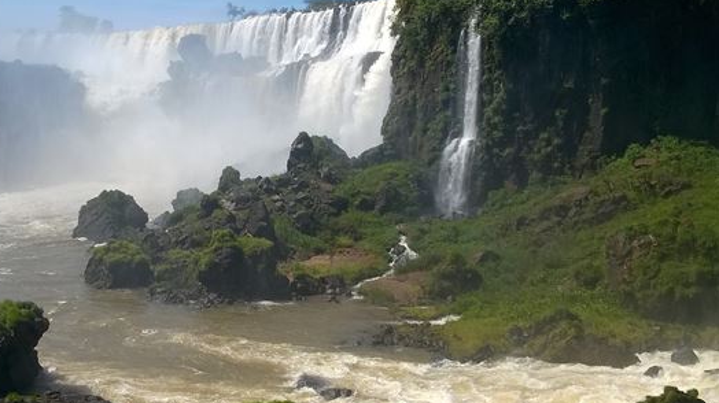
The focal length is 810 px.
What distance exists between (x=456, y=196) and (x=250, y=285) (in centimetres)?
1286

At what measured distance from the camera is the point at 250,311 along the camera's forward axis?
30.7 meters

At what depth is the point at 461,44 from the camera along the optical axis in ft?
139

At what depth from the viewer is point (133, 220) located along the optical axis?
45.7 meters

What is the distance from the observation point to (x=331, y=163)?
148ft

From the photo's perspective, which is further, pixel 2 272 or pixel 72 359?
pixel 2 272

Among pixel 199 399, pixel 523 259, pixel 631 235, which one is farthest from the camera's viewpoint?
pixel 523 259

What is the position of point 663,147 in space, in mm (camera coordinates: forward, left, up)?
(33326, -11968, 2179)

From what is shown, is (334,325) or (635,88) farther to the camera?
(635,88)

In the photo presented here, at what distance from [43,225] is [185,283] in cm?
2221

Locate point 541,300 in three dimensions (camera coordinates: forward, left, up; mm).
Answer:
(27318, -5874, -3216)

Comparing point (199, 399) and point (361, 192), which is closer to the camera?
point (199, 399)

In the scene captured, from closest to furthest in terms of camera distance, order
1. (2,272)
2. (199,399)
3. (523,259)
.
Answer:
(199,399) < (523,259) < (2,272)

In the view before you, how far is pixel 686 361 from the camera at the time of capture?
72.0ft

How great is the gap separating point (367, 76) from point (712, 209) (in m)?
30.1

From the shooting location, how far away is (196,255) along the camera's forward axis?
112 ft

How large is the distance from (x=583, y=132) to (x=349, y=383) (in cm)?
1896

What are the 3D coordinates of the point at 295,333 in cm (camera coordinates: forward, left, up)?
(2768, 218, -447)

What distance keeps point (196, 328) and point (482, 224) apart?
1409 centimetres

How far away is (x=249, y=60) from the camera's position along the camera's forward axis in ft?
238

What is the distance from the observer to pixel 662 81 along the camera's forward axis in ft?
112

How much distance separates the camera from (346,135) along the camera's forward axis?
56201mm

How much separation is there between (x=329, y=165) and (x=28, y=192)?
117 feet
